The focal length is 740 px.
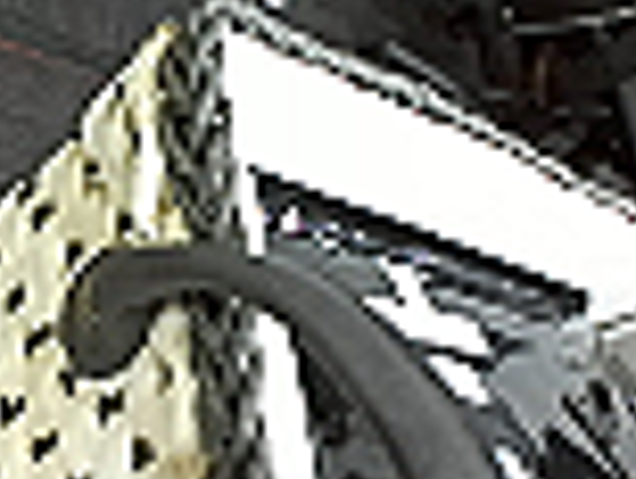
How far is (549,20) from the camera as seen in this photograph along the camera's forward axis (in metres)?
1.227

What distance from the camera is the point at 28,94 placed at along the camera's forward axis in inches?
37.96

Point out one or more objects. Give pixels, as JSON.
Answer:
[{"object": "cream-white woven basket", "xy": [28, 466]}]

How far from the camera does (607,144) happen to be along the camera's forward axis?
141.5 centimetres

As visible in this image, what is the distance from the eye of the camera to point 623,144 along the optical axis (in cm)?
120.2

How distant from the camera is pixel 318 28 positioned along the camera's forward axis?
4.784 ft

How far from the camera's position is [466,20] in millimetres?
1752

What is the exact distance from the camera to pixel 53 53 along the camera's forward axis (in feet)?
3.312

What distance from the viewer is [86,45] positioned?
1052 millimetres
